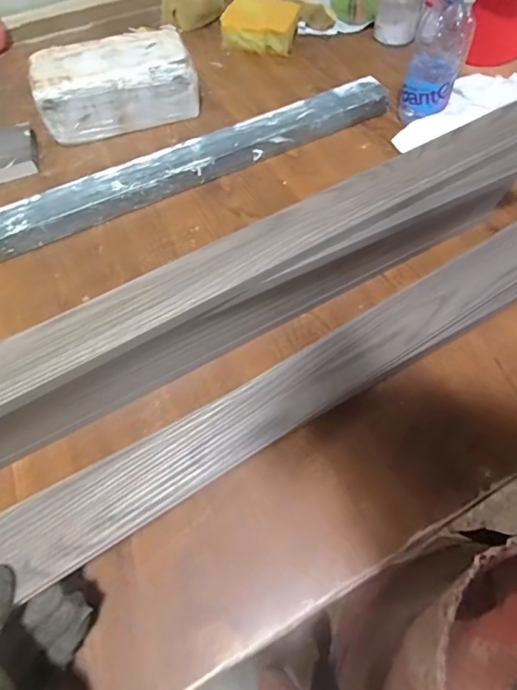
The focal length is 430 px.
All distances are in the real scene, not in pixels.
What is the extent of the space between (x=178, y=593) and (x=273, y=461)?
0.125m

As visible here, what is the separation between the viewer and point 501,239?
1.408 ft

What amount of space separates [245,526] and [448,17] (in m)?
0.667

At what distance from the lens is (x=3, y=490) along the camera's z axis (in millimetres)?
437

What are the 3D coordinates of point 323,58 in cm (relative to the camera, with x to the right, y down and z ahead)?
(12.7, -55.8, 76.5)

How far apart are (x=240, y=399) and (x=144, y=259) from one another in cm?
26.1

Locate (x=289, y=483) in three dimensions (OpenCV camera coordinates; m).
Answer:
(0.030, 0.121, 0.418)

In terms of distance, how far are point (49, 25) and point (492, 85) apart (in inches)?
37.11

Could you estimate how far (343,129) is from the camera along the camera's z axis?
0.645 meters

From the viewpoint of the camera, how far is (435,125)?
59.6 cm

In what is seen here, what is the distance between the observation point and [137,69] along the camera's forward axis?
58.1cm

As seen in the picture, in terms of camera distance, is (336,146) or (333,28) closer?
(336,146)

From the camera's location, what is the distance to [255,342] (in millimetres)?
479

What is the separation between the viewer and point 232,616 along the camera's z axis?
1.261 feet

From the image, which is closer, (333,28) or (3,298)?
(3,298)

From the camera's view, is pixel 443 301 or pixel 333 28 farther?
pixel 333 28

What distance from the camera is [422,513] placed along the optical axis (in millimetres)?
400

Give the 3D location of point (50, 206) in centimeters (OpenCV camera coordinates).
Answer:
(-26.7, -18.2, 54.9)

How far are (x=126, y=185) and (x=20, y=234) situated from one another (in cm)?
14.3

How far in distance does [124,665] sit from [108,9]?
3.786 ft

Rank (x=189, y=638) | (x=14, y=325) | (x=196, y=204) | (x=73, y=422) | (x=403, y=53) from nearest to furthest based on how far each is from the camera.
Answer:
(x=189, y=638) → (x=73, y=422) → (x=14, y=325) → (x=196, y=204) → (x=403, y=53)

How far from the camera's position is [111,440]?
0.449 metres

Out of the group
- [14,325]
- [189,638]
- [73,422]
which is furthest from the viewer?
[14,325]
